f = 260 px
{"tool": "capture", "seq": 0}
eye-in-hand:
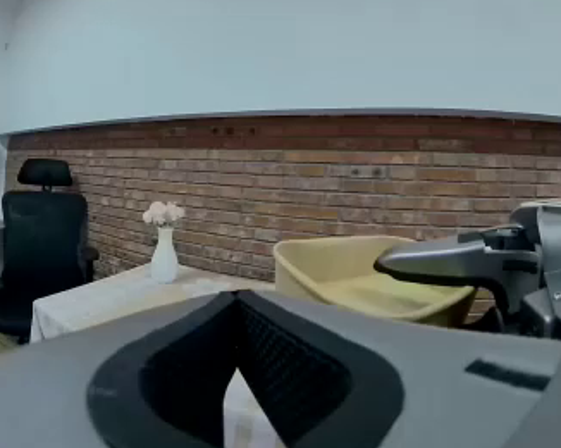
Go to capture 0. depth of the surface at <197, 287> About 0.93 m
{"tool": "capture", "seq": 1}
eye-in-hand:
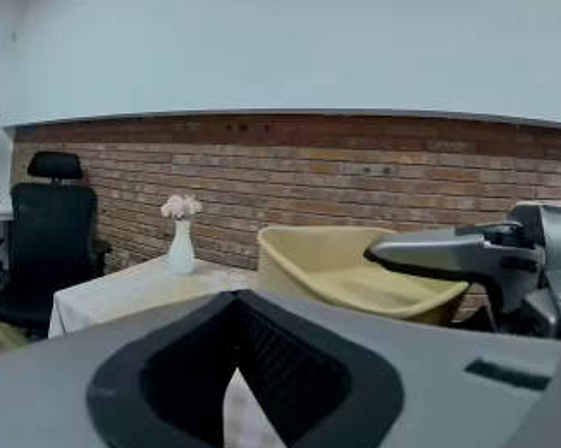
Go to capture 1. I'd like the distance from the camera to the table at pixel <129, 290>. About 0.75 m
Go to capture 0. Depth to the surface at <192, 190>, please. About 1.23 m
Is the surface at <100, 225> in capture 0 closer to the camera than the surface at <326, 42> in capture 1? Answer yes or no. No
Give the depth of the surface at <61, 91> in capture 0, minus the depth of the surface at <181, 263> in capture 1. 0.26 m
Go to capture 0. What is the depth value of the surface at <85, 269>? About 1.18 m
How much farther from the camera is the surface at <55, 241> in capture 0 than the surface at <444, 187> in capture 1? 0.19 m
